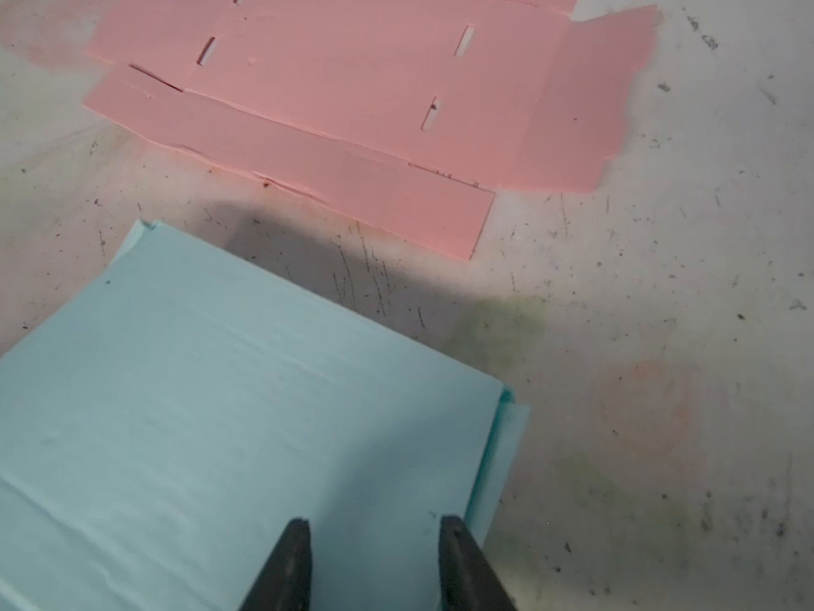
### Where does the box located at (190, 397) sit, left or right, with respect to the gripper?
Left.

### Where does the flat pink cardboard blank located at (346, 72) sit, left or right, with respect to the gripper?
Left.

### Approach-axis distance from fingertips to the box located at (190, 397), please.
About 3.7 cm.

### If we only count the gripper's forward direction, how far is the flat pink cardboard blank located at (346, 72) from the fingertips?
About 19.5 cm.

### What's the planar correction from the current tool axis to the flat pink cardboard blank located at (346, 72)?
Left: 1.0 cm, up: 9.4 cm.

